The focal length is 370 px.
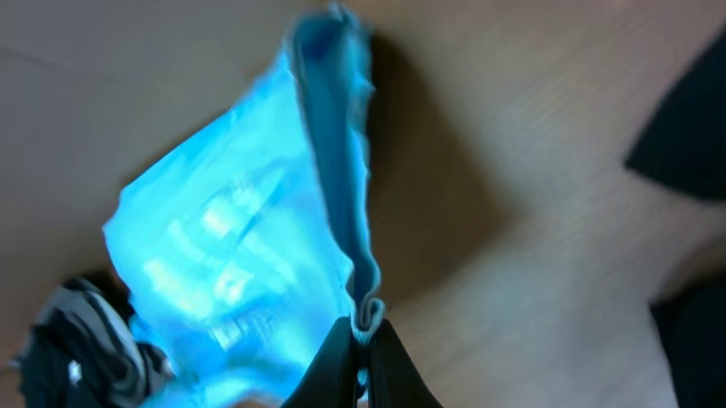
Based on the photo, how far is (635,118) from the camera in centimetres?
33.6

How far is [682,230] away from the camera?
1.056 feet

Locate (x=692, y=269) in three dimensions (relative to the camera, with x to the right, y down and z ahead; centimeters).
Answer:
(28.3, 5.6, 32.0)

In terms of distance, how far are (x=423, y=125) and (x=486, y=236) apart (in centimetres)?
14.3

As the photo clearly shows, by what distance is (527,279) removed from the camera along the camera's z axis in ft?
1.255

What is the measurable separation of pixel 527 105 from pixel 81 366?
0.773m

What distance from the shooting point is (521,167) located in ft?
1.255

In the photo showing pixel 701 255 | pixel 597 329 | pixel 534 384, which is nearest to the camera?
pixel 701 255

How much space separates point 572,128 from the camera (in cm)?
36.1

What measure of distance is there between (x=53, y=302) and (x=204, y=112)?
1.569 feet

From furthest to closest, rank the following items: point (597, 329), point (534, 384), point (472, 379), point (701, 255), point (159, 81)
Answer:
point (159, 81), point (472, 379), point (534, 384), point (597, 329), point (701, 255)

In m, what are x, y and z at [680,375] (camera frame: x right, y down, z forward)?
(0.270, 0.146, 0.316)

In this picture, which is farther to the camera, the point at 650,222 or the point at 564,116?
the point at 564,116

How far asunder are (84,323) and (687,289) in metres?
0.854

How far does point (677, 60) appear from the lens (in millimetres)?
322

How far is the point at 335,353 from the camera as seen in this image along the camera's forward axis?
0.072m

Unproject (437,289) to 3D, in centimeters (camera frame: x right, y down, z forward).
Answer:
(8.5, 9.7, 42.7)

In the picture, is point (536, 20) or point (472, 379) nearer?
point (536, 20)

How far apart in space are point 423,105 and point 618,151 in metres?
0.199

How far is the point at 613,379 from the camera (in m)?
0.348

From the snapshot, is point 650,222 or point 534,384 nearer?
point 650,222

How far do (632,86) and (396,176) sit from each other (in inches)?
9.65

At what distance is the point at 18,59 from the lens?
34.2cm
